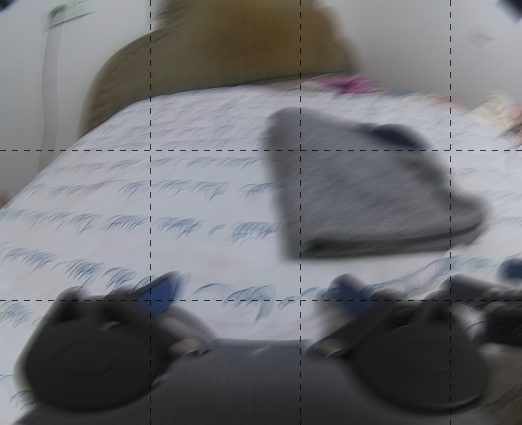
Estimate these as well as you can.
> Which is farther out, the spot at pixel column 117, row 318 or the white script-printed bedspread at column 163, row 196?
white script-printed bedspread at column 163, row 196
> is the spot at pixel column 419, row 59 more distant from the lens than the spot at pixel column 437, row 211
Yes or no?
yes
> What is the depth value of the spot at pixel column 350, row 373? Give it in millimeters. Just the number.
52
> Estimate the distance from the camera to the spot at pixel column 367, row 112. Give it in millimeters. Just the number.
529
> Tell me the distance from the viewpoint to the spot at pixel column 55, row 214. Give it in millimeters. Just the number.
243
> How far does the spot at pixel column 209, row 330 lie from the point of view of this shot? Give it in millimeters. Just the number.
139
